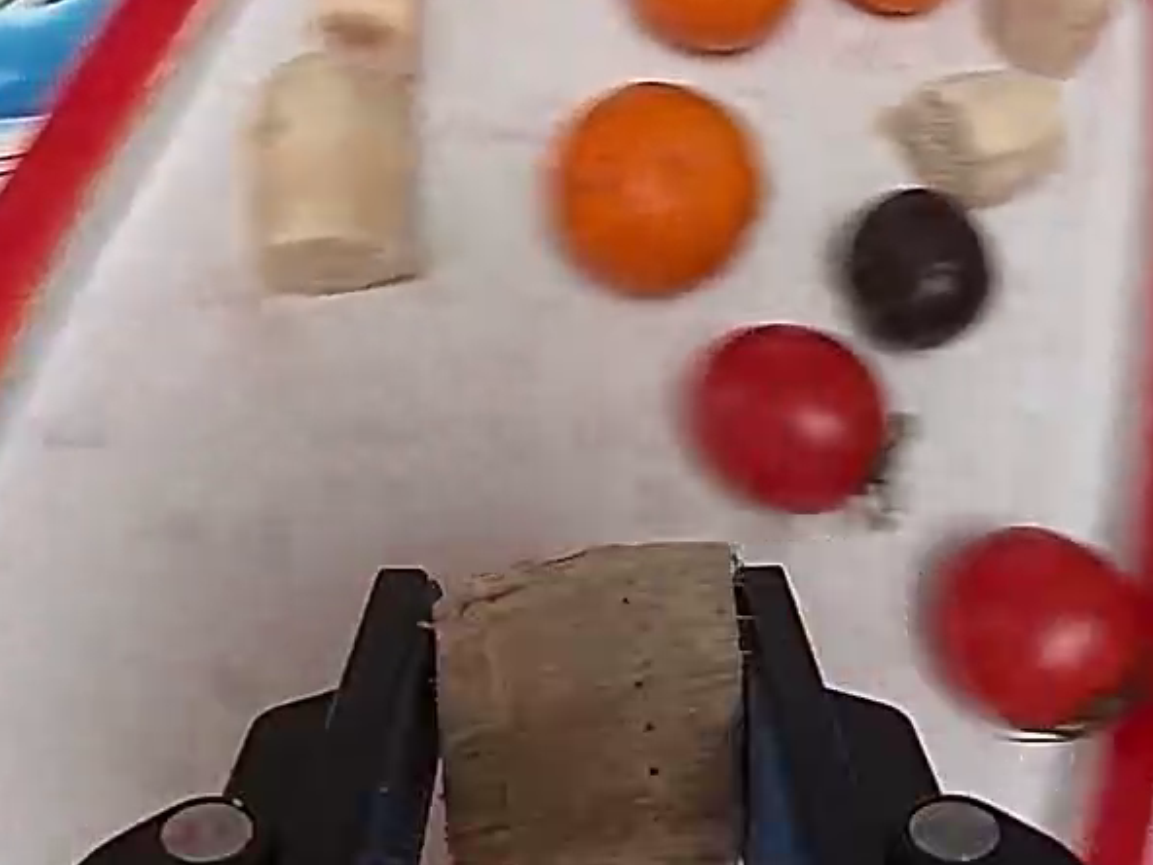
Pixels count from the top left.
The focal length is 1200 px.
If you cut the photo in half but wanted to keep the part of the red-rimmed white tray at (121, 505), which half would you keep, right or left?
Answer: left
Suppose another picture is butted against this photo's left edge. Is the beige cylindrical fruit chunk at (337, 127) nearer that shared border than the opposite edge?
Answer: yes
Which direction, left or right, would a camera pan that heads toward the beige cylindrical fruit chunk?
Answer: left
